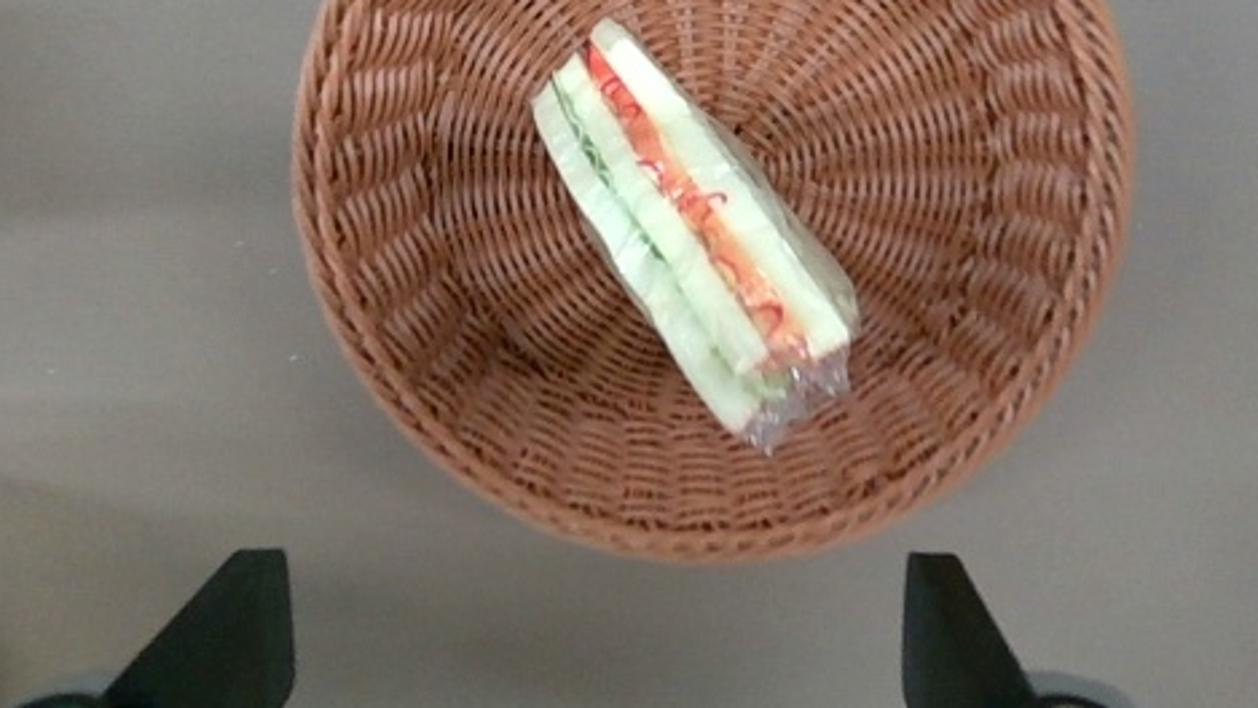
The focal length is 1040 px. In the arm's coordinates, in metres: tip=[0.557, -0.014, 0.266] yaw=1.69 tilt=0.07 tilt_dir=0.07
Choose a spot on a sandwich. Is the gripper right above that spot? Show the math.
Sandwich: at (690, 229)
Spot straight below the gripper: (642, 274)
Error right in the image ≈ 0.015 m
Error up in the image ≈ 0.014 m
Image right, in the arm's axes = (cos(yaw), sin(yaw)) = (cos(1.69), sin(1.69)) = (-0.119, 0.993)
Image up, in the arm's axes = (-sin(yaw), cos(yaw)) = (-0.993, -0.119)
Move = error right * image right + error up * image up = 0.015 * (-0.119, 0.993) + 0.014 * (-0.993, -0.119) = (-0.016, 0.013) m
New position = tip + move = (0.557, -0.014) + (-0.016, 0.013) = (0.541, -0.001) m
Length of the move = sqrt((-0.016)^2 + 0.013^2) = 0.021 m
Lined up (within 0.02 m)? 0.021 >= 0.02, so no
